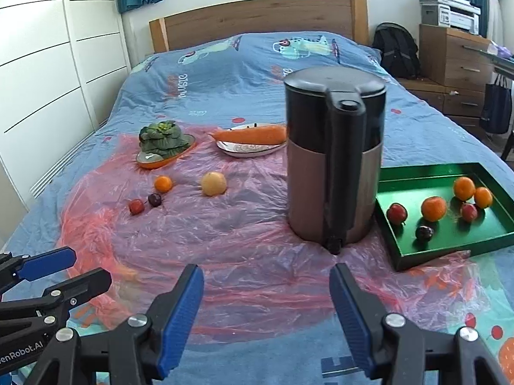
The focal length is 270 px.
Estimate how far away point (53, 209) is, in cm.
54.4
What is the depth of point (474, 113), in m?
1.435
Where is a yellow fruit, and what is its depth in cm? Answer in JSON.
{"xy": [212, 184], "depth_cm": 50.1}
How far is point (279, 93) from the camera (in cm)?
101.4
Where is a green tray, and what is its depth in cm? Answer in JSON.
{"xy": [394, 184], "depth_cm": 47.7}
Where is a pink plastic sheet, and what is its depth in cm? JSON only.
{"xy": [265, 279], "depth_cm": 34.1}
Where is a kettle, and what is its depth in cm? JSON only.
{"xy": [334, 106], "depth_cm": 21.7}
